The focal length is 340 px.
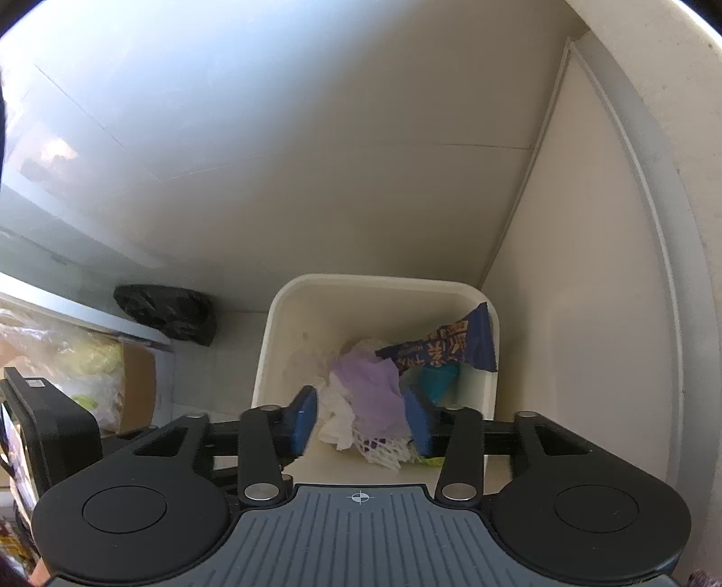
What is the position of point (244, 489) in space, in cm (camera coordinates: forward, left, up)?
(5.5, 2.3, -3.4)

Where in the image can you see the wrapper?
(451,348)

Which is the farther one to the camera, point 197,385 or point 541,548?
point 197,385

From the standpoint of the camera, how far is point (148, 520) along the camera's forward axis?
0.042 metres

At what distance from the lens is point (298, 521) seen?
48 mm

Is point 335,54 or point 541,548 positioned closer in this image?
point 541,548

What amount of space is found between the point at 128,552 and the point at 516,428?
0.092 metres

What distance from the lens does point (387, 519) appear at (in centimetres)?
5.0

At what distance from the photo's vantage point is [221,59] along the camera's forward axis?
0.490 ft

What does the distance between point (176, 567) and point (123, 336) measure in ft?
2.770

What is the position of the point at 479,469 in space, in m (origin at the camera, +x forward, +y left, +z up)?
(0.063, -0.024, -0.033)

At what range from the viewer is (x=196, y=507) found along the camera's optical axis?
0.046 metres

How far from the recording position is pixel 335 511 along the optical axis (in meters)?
0.052

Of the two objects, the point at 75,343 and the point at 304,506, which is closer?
the point at 304,506

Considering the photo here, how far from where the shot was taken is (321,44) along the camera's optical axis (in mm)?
145

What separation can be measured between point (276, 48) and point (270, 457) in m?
0.202

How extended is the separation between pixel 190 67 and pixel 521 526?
25.9cm

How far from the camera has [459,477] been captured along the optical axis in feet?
0.200
